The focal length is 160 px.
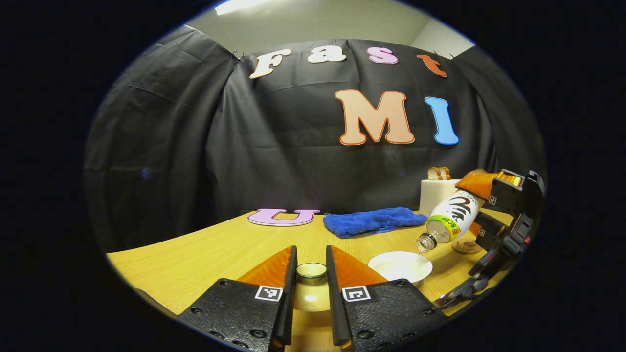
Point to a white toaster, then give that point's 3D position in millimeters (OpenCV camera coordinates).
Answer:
(437, 193), at (400, 53, 379)

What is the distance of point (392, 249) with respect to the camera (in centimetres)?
27.9

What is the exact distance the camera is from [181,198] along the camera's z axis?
1.657ft

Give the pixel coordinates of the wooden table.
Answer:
(205, 259)

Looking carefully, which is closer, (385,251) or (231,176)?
(385,251)

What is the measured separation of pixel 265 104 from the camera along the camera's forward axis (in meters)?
0.704

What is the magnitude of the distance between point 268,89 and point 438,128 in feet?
2.986

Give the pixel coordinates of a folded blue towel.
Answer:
(374, 221)

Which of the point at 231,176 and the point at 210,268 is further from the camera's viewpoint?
the point at 231,176

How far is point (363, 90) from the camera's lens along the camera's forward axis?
62.1cm

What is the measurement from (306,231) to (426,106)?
84.3cm

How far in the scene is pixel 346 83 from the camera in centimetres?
63.6

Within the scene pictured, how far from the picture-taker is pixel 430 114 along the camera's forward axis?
54.8 centimetres

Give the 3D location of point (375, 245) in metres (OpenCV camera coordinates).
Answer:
(0.149, 0.177, 0.316)

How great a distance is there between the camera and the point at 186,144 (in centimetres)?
52.3

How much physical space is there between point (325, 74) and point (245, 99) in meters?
0.455

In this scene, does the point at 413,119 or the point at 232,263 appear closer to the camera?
the point at 232,263

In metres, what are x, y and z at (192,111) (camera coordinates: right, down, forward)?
(-0.569, -0.363, 0.519)

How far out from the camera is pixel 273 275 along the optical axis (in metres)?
0.088

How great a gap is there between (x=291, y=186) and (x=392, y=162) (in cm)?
46.7
